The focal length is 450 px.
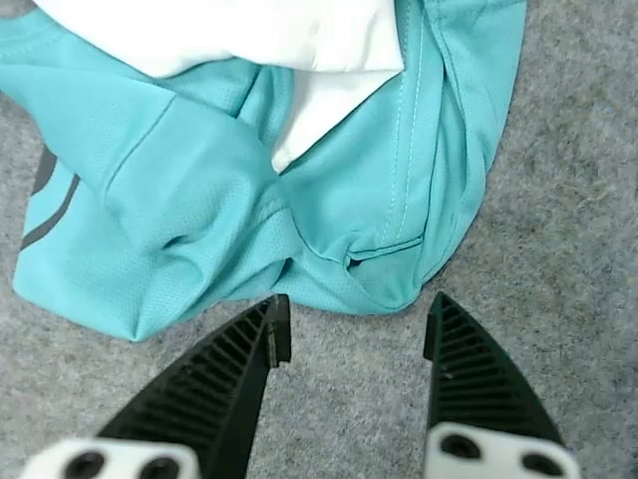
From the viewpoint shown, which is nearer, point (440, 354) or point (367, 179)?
point (440, 354)

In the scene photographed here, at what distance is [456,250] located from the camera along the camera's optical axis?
0.192m

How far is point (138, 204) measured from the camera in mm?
147

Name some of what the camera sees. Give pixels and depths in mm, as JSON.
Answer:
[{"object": "teal shirt", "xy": [250, 200], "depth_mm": 149}]

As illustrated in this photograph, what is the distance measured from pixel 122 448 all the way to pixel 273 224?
0.313 ft

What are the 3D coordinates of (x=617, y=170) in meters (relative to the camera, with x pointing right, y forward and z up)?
(0.130, 0.190, 0.027)

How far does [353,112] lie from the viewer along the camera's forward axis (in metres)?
0.176

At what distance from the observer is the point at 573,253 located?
7.63 inches

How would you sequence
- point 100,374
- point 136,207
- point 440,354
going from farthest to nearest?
point 100,374, point 136,207, point 440,354

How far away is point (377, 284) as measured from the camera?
185mm

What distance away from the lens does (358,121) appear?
0.581 feet

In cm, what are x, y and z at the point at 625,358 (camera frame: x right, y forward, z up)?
(14.1, 20.1, -5.5)

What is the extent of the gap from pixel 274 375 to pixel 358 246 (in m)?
0.067

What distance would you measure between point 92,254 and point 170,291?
3.2 cm

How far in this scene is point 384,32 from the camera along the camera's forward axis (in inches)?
6.38

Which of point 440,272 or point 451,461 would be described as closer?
point 451,461

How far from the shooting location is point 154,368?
19.6 cm

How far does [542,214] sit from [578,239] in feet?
0.063
